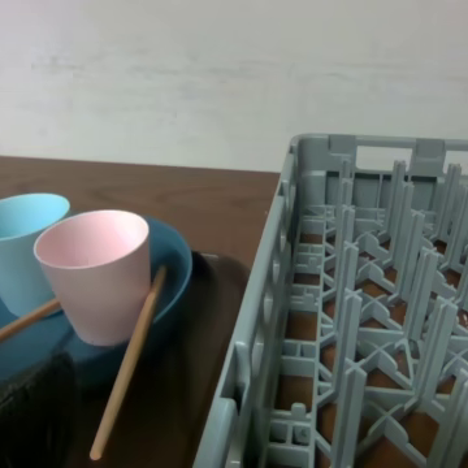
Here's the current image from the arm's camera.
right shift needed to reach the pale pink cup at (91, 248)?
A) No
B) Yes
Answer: A) No
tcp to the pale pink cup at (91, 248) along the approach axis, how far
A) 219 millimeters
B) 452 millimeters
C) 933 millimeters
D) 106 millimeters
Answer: A) 219 millimeters
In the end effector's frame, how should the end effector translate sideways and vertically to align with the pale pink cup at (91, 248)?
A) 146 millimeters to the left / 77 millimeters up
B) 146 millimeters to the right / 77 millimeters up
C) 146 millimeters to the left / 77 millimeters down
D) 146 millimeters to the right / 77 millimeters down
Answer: C) 146 millimeters to the left / 77 millimeters down
